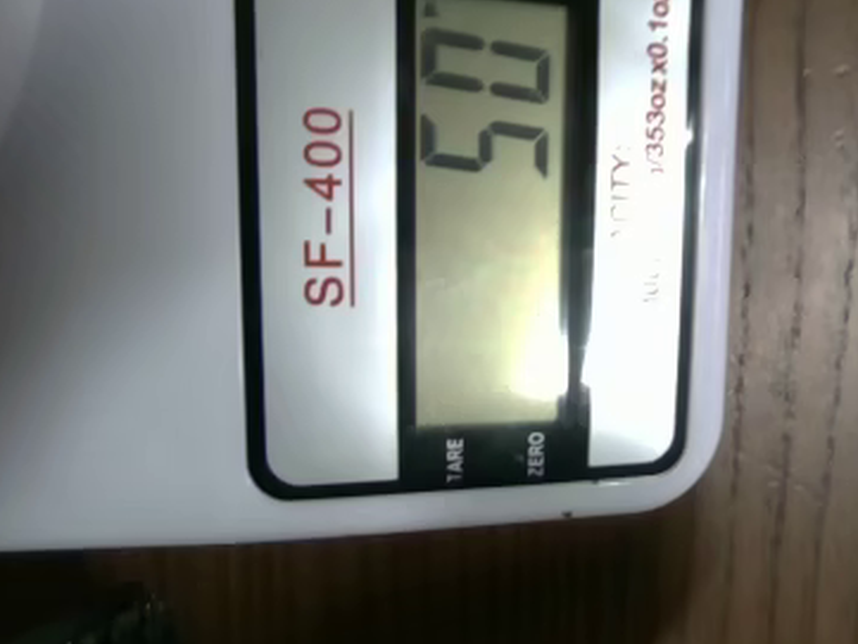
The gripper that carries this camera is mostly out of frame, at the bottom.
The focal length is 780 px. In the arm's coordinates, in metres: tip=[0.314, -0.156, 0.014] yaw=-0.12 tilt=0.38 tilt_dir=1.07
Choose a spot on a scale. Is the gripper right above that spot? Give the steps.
Scale: pixel (314, 302)
Spot straight below the gripper: (513, 562)
Gap right in the picture ≈ -0.026 m
Gap up in the picture ≈ 0.041 m
Picture right, in the arm's axes = (cos(yaw), sin(yaw)) = (cos(-0.12), sin(-0.12)) = (0.993, -0.120)
Picture up, in the arm's axes = (-sin(yaw), cos(yaw)) = (0.120, 0.993)
Move = gap right × picture right + gap up × picture up = -0.026 × (0.993, -0.120) + 0.041 × (0.120, 0.993) = (-0.021, 0.044) m
Target = tip + move = (0.314, -0.156) + (-0.021, 0.044) = (0.293, -0.112) m
Length of the move = √((-0.021)² + 0.044²) = 0.049 m
Lined up (within 0.02 m)? 0.049 ≥ 0.02, so no
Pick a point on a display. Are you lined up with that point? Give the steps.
Display: pixel (488, 188)
Spot straight below the gripper: (513, 562)
Gap right in the picture ≈ -0.006 m
Gap up in the picture ≈ 0.056 m
Picture right, in the arm's axes = (cos(yaw), sin(yaw)) = (cos(-0.12), sin(-0.12)) = (0.993, -0.120)
Picture up, in the arm's axes = (-sin(yaw), cos(yaw)) = (0.120, 0.993)
Move = gap right × picture right + gap up × picture up = -0.006 × (0.993, -0.120) + 0.056 × (0.120, 0.993) = (0.001, 0.056) m
Target = tip + move = (0.314, -0.156) + (0.001, 0.056) = (0.315, -0.100) m
Length of the move = √(0.001² + 0.056²) = 0.056 m
Lined up (within 0.02 m)? 0.056 ≥ 0.02, so no
